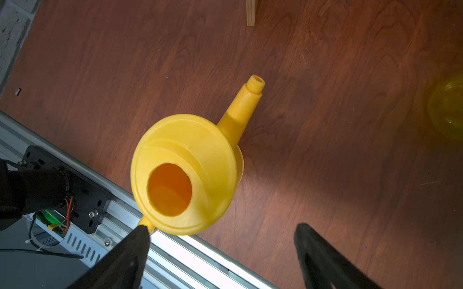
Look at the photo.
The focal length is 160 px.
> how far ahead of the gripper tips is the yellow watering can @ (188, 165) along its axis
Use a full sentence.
The axial distance from the jaws to the yellow watering can @ (188, 165) is 0.048 meters.
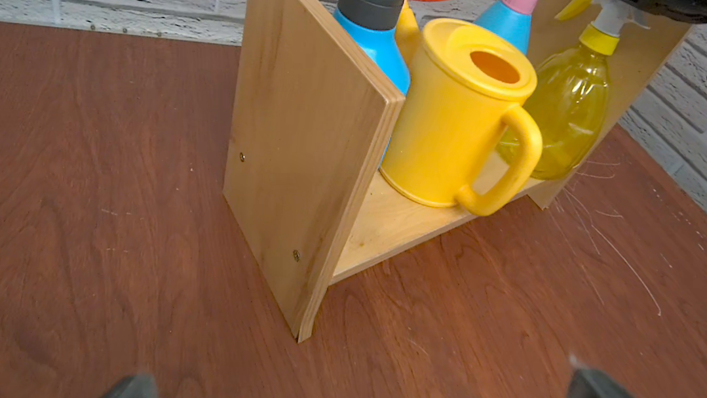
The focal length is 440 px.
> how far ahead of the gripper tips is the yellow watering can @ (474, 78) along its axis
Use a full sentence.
The axial distance from the jaws to the yellow watering can @ (474, 78) is 0.226 meters.
